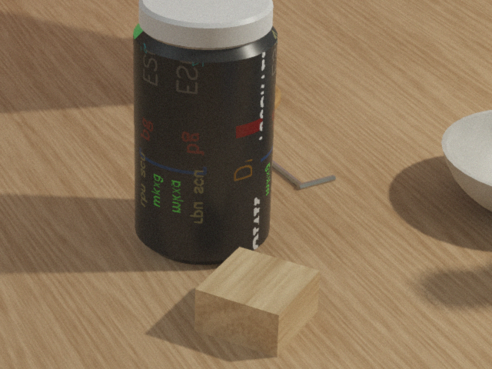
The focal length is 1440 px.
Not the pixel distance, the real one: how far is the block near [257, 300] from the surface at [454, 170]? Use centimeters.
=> 18.1 centimetres
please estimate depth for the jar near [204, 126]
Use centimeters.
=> Around 77.0 centimetres.
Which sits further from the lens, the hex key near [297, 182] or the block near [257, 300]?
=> The hex key, by depth.
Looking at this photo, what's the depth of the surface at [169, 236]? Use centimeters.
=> The depth is 80.7 centimetres.
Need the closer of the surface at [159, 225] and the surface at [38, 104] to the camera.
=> It looks like the surface at [159, 225] is nearer.
